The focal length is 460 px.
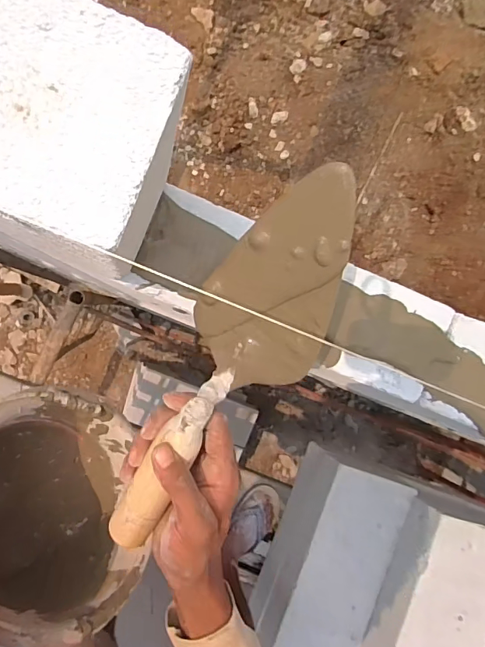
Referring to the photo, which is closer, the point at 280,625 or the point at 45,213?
the point at 45,213

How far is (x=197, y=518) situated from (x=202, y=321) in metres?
0.140

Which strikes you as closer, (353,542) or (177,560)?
(177,560)

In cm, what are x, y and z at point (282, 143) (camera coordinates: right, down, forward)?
(20.5, -103.9, 276.8)

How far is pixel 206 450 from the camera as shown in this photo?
34.5 centimetres

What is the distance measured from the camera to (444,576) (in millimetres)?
1054

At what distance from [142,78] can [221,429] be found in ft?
0.770

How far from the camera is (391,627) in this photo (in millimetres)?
1061

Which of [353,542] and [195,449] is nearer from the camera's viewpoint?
[195,449]

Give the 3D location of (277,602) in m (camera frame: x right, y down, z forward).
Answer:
(0.080, 0.703, 1.152)

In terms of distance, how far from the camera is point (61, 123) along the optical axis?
0.195 meters

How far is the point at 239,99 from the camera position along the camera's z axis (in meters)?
2.689

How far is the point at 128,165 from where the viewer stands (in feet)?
0.662

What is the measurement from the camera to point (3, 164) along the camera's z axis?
0.620 feet

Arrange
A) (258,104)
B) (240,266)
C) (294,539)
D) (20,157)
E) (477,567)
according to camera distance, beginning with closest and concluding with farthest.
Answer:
1. (20,157)
2. (240,266)
3. (477,567)
4. (294,539)
5. (258,104)

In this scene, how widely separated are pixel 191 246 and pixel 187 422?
6.47 inches

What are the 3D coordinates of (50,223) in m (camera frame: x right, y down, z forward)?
(-0.086, -0.044, 0.194)

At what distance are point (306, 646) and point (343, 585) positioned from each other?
0.177 metres

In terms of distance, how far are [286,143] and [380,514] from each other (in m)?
2.212

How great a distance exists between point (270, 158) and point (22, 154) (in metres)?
2.736

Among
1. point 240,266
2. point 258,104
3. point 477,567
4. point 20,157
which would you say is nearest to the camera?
point 20,157

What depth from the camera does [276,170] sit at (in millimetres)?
2793

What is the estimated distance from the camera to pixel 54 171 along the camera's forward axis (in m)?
0.194
